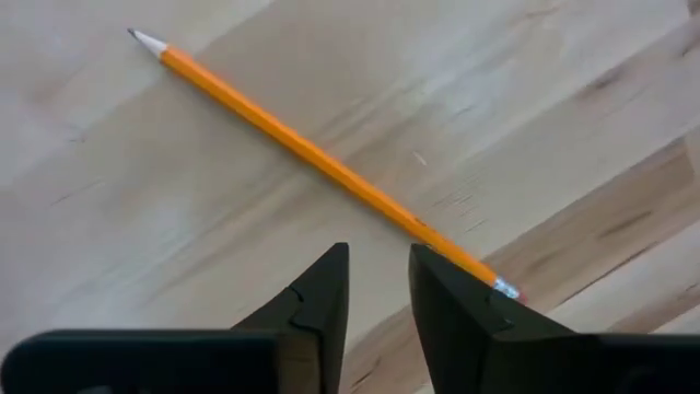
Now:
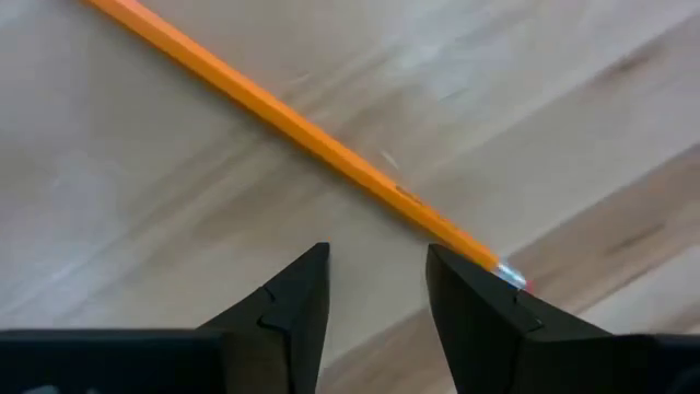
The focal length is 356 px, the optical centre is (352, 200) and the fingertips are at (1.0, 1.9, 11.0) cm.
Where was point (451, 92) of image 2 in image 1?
[462, 109]
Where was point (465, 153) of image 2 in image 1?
[475, 155]
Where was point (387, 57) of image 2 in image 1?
[415, 84]
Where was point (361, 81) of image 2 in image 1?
[396, 103]
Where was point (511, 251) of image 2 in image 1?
[517, 235]
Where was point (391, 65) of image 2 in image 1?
[418, 90]
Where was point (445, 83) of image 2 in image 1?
[459, 102]
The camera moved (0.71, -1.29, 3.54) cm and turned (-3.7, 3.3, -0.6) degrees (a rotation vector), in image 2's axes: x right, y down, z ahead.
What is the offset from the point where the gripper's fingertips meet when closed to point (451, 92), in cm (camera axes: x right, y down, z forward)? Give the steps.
In image 1: (462, 109)
Lens distortion: small
Without the rotation = (462, 109) rotated by (3.7, -3.3, 0.6) degrees = (443, 87)
Parallax in x = 443 − 451 = -8 px, too small to triangulate
Depth ≈ 11.0 cm
Right of the camera = (x − centre x) × depth ÷ focal length = (451 − 352) × 11.0 ÷ 356 = 3.1 cm
Down from the camera = (y − centre y) × depth ÷ focal length = (92 − 200) × 11.0 ÷ 356 = -3.3 cm
From the fingertips = (right, down, depth) − fingertips = (3.1, -3.3, 11.0) − (1.0, 1.9, 11.0) = (2.1, -5.2, 0.0) cm
Would closing now pinch that exact spot? no
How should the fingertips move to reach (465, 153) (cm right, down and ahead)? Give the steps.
In image 1: (475, 155)
Lens distortion: small
Without the rotation = (475, 155) rotated by (3.7, -3.3, 0.6) degrees = (454, 134)
Parallax in y = 134 − 153 = -19 px
Pixels from centre = 134 − 200 = -66 px
Depth = (focal length × move down − pixels from centre × move ahead) ÷ parallax = (356 × (-1.29) − (-66) × 3.54) ÷ (-19) = (-459.24 − (-233.64)) ÷ (-19) = -225.6 ÷ (-19) = 11.9 cm
Right of the camera = (x − centre x) × depth ÷ focal length = (465 − 352) × 11.9 ÷ 356 = 3.8 cm
Down from the camera = (y − centre y) × depth ÷ focal length = (153 − 200) × 11.9 ÷ 356 = -1.6 cm
From the fingertips = (right, down, depth) − fingertips = (3.8, -1.6, 11.9) − (1.0, 1.9, 11.0) = (2.8, -3.5, 0.9) cm
Would closing now pinch that exact spot? no
